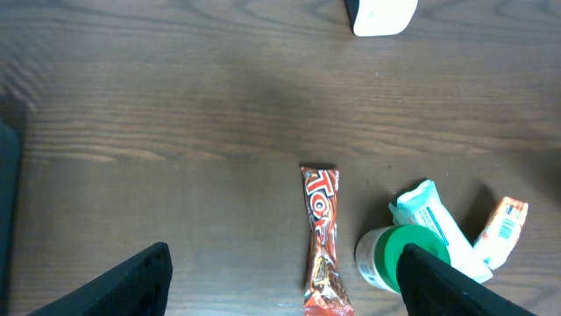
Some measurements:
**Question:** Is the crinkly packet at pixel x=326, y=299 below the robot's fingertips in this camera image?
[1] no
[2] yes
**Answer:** 2

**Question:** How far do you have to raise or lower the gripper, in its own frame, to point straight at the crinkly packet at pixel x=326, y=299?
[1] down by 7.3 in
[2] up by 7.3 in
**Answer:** 1

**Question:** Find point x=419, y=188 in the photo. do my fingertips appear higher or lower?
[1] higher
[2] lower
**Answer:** 2

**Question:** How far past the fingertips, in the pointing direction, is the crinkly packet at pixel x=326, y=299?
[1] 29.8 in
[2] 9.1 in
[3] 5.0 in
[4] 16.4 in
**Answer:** 3

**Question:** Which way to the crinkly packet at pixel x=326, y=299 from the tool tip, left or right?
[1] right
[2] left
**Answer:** 1

